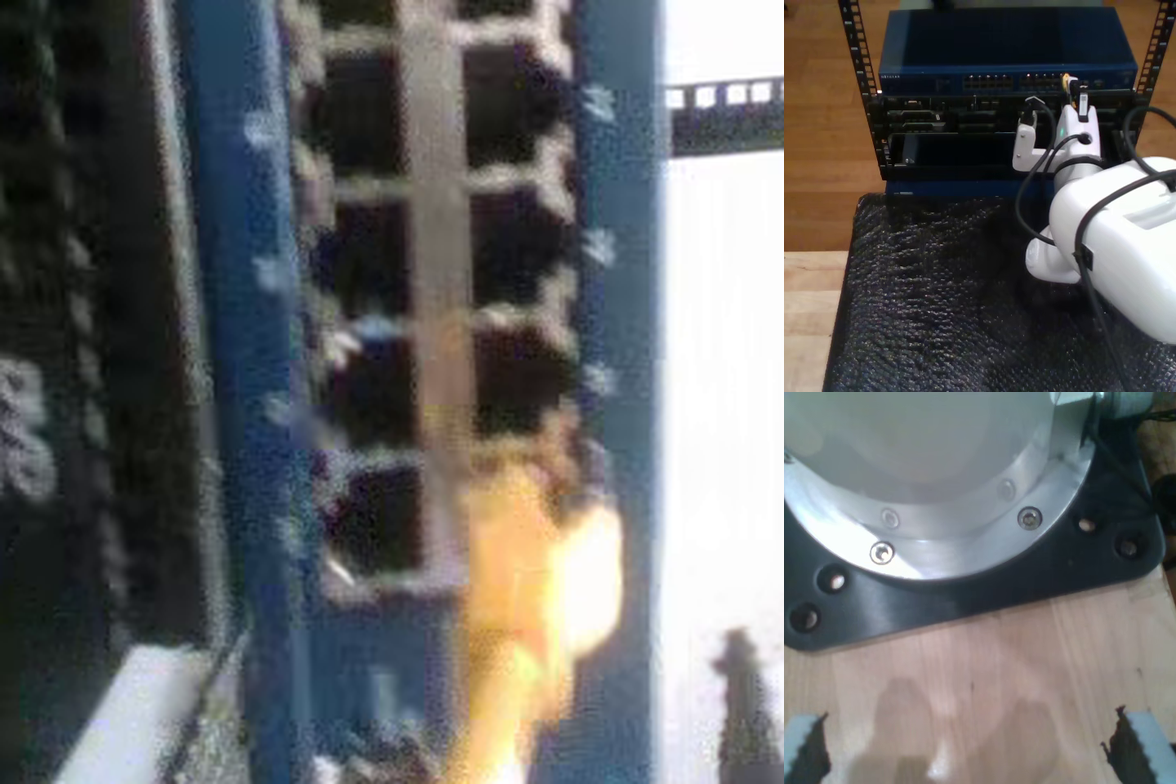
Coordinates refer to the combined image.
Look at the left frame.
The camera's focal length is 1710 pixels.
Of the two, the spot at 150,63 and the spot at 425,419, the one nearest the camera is the spot at 150,63.
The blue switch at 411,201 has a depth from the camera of 156 millimetres.
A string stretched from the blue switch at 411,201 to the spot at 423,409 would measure 21 millimetres.
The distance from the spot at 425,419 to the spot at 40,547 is 37 millimetres.
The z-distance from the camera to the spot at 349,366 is 163 millimetres.
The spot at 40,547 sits 156 millimetres from the camera.
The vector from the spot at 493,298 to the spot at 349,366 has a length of 15 millimetres.
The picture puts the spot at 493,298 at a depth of 161 millimetres.
